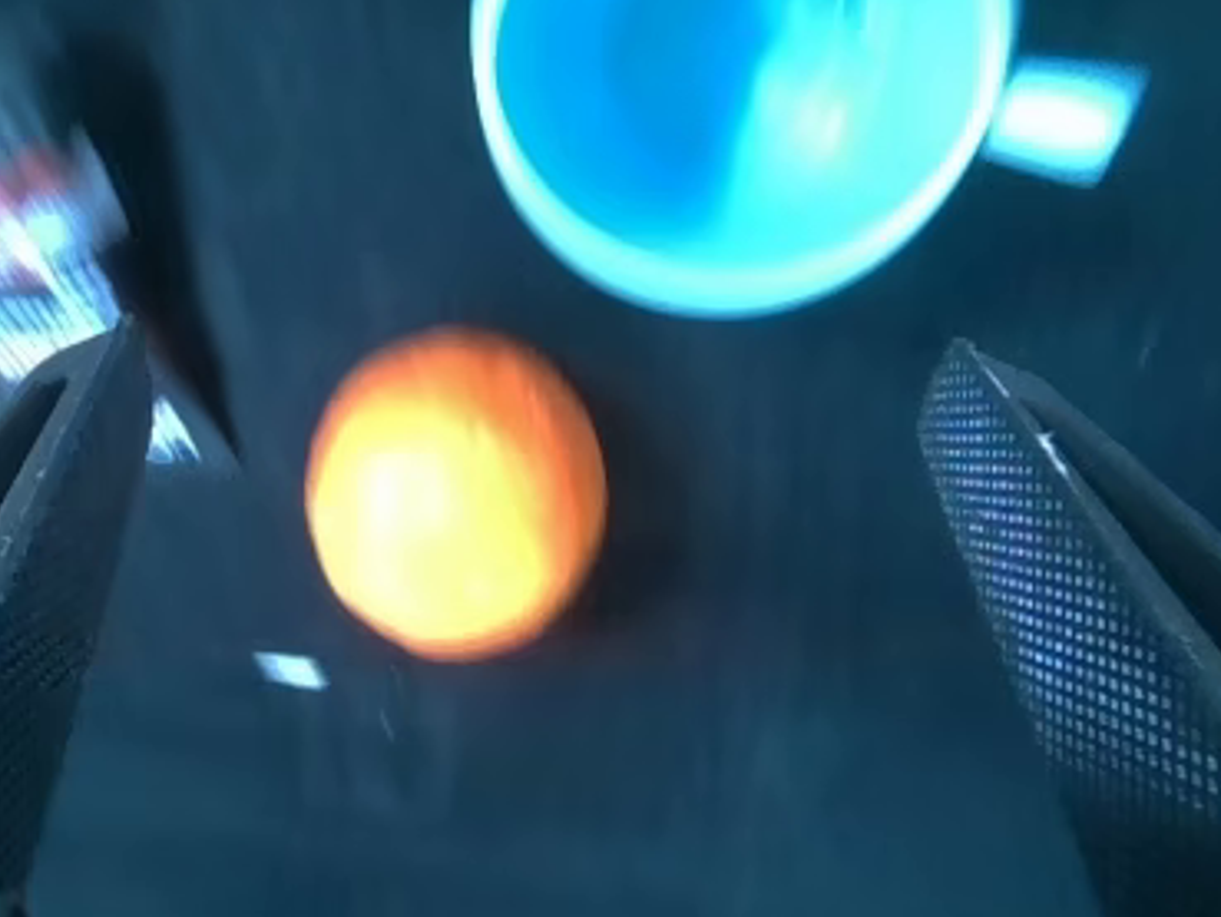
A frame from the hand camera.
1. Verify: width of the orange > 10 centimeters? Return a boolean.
False
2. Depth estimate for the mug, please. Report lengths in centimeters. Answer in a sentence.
The photo places the mug at a depth of 24.6 centimeters.
